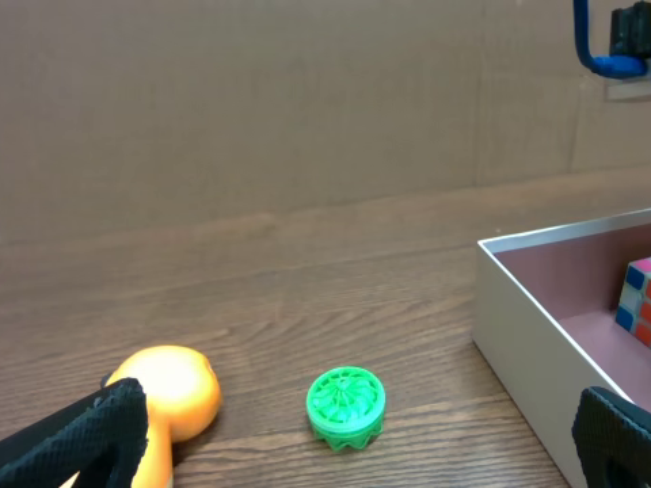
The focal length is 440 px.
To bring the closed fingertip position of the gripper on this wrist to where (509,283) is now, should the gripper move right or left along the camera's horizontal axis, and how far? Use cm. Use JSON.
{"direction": "right", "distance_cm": 10.7}

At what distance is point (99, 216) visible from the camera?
1.964 feet

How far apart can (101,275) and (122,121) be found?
0.599 feet

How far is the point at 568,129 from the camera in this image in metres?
0.579

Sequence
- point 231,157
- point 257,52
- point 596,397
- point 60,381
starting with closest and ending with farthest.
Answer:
point 596,397
point 60,381
point 257,52
point 231,157

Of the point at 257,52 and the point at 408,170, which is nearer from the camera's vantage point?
the point at 257,52

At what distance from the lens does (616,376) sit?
0.290 m

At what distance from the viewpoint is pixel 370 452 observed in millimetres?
271

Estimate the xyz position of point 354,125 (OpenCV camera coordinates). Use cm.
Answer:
(3.8, -15.0, 55.8)

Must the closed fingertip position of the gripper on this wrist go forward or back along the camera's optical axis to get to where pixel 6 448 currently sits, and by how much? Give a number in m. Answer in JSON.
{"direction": "back", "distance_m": 0.027}

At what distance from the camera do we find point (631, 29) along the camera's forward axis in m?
0.238

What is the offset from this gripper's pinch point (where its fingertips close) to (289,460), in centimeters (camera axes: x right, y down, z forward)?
(-2.9, 10.1, 18.0)

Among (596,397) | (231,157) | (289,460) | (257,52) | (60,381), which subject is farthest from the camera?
(231,157)

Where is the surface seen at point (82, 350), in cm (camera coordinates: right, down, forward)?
(-21.1, 9.3, 40.1)

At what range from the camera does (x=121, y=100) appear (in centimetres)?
52.8

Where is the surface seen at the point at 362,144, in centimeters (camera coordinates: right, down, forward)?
(5.0, -12.9, 57.1)

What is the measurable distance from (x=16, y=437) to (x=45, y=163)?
58.2 centimetres

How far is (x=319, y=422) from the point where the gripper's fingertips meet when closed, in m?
0.189

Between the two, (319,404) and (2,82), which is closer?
(319,404)

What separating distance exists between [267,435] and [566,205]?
1.457 feet

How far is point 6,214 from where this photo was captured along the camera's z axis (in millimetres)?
591

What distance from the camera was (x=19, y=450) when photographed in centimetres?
6.7

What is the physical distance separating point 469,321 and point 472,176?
0.302 meters

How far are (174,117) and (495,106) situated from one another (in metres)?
0.403

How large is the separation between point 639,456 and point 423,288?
346 millimetres

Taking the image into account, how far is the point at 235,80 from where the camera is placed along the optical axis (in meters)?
0.524
